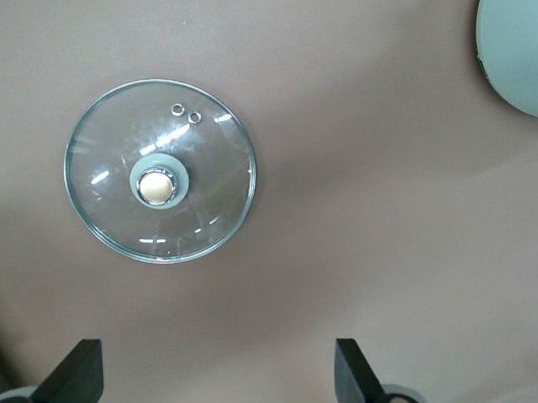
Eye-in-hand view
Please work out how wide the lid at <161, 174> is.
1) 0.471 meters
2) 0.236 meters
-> 2
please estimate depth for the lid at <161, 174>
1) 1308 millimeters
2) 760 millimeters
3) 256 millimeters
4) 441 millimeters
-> 4
